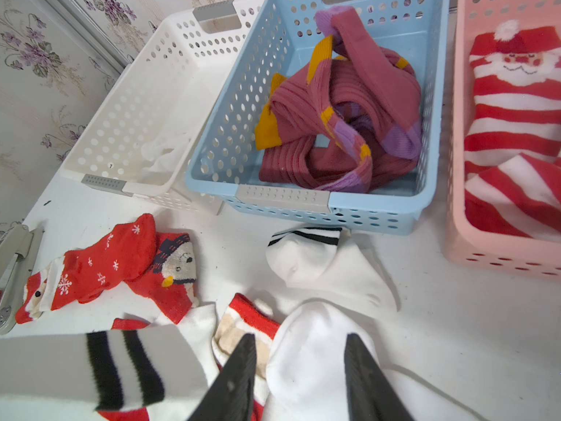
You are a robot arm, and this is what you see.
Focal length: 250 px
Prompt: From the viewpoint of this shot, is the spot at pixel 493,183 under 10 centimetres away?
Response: No.

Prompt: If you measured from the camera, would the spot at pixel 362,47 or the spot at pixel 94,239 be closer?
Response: The spot at pixel 362,47.

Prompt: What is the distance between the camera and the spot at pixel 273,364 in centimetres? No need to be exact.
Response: 20 centimetres.

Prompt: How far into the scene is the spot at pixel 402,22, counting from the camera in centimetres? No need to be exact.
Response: 31 centimetres.

